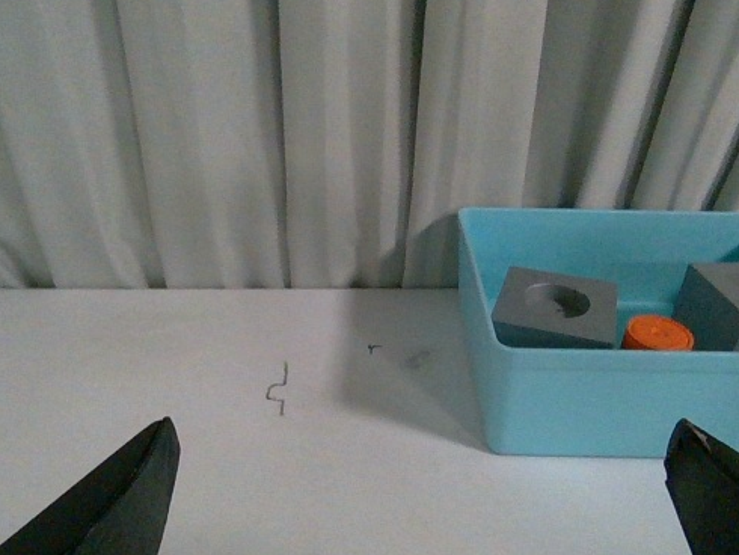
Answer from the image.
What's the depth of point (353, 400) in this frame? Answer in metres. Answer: Looking through the camera, point (353, 400) is about 0.499m away.
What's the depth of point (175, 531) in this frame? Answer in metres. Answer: Looking through the camera, point (175, 531) is about 0.385m away.
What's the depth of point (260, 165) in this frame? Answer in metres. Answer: Looking through the camera, point (260, 165) is about 0.576m away.
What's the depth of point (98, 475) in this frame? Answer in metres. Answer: Looking through the camera, point (98, 475) is about 0.081m away.
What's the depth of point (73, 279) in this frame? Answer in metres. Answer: Looking through the camera, point (73, 279) is about 0.625m away.
